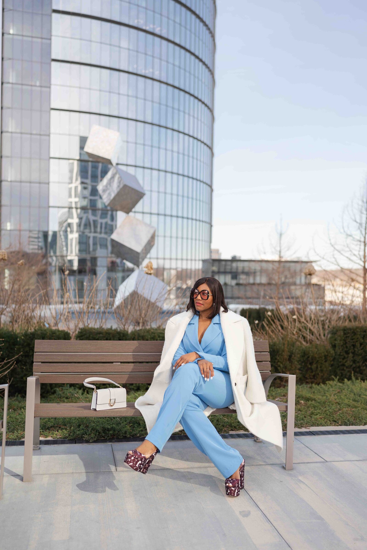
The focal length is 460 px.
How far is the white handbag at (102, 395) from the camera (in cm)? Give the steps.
Edge pixels: (83, 381), (125, 407)
Actual span ≈ 33.2 cm
Span in pixels = sqrt((125 - 83)^2 + (407 - 381)^2) = 49 px
Depth = focal length * actual span / span in pixels = 460 * 33.2 / 49 = 311.7 cm
